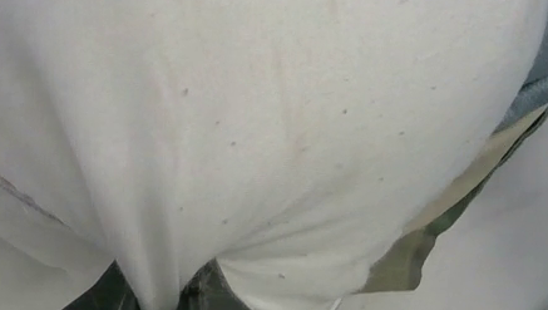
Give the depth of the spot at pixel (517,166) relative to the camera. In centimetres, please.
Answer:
61.1 centimetres
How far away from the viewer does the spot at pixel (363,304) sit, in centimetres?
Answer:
45.6 centimetres
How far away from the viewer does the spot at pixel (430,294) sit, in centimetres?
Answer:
50.3 centimetres
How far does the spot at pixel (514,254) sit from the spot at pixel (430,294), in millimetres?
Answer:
130 millimetres
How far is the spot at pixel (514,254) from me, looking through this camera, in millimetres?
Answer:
581 millimetres
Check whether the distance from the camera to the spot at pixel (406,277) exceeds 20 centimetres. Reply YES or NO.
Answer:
YES
